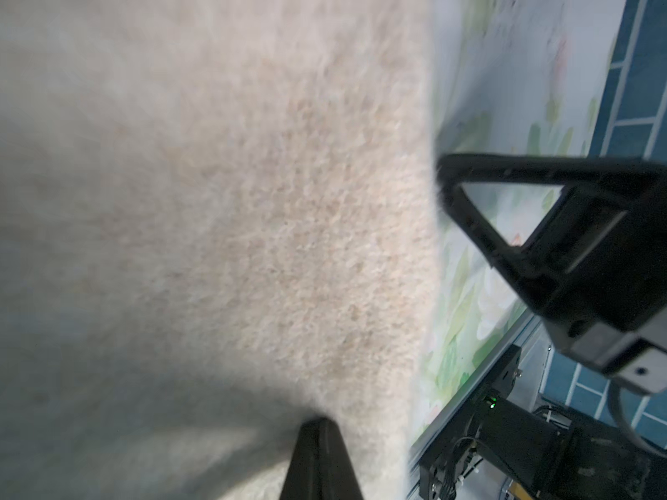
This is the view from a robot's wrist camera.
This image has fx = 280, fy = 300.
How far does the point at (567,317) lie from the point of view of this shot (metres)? 0.113
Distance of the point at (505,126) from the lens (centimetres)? 19.4
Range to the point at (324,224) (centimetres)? 7.3
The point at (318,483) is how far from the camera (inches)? 2.5
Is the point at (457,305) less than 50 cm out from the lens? Yep.
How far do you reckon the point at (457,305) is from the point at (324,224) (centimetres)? 17.6
